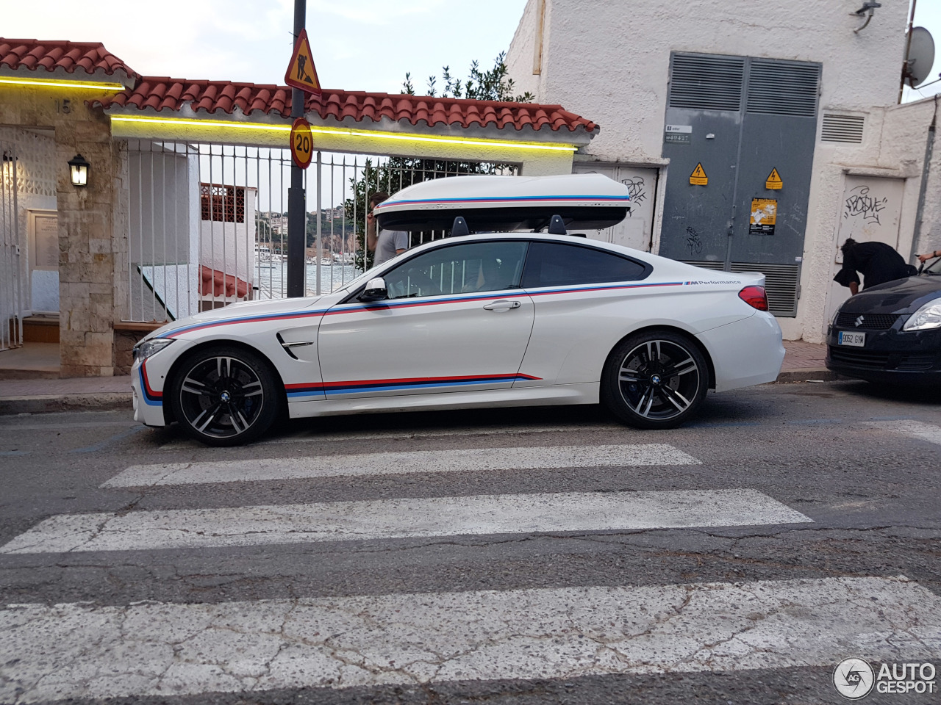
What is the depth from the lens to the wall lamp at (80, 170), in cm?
932.0
